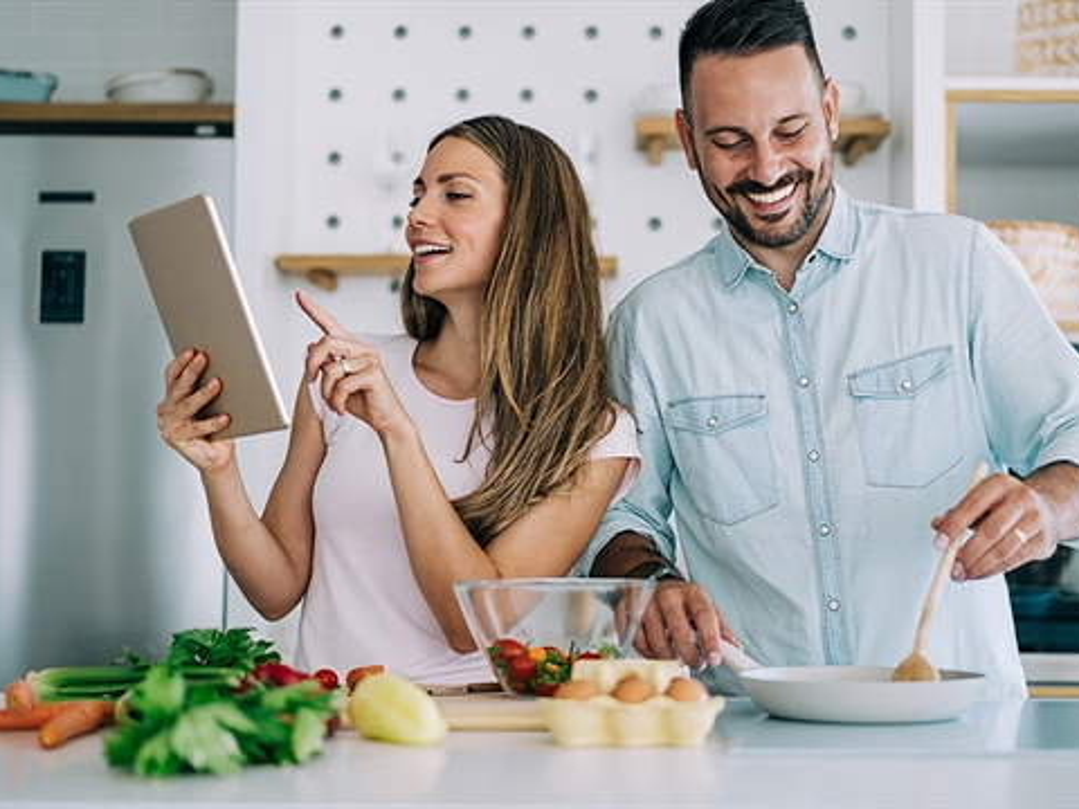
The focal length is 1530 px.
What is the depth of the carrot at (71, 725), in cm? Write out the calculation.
Opposite edges: (38, 738), (114, 704)
Actual size: about 7.0 cm
Size in the image = sqrt((114 - 38)^2 + (738 - 704)^2) = 83 px
Depth = focal length * actual size / size in the image = 1530 * 7.0 / 83 = 129.0 cm
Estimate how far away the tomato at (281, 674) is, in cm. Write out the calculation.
Opposite edges: (254, 670), (310, 677)
Actual size: about 4.7 cm
Size in the image = sqrt((310 - 254)^2 + (677 - 670)^2) = 56 px
Depth = focal length * actual size / size in the image = 1530 * 4.7 / 56 = 128.4 cm
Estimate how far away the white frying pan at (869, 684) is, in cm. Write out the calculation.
Opposite edges: (722, 659), (982, 692)
Actual size: about 22.5 cm
Size in the image = sqrt((982 - 722)^2 + (692 - 659)^2) = 262 px
Depth = focal length * actual size / size in the image = 1530 * 22.5 / 262 = 131.4 cm
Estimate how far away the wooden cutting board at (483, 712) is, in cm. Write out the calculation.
Opposite edges: (440, 712), (544, 712)
Actual size: about 9.0 cm
Size in the image = 544 - 440 = 104 px
Depth = focal length * actual size / size in the image = 1530 * 9.0 / 104 = 132.4 cm
